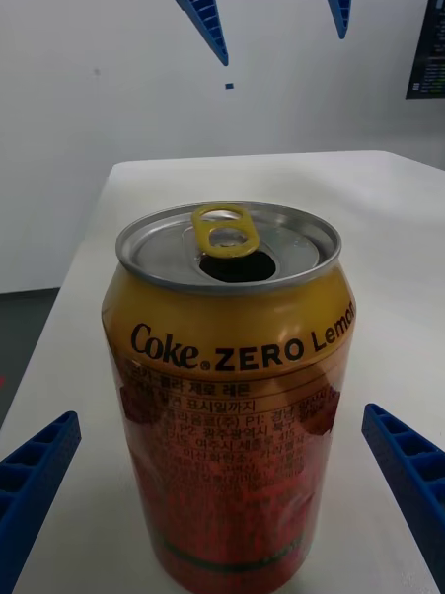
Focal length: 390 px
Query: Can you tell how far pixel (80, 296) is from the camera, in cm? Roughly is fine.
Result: 32
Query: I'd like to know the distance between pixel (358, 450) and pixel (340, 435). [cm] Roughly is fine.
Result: 1
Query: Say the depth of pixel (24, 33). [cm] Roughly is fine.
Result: 128
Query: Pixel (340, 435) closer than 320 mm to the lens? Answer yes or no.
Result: Yes.
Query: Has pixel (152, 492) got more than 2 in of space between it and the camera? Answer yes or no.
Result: Yes.
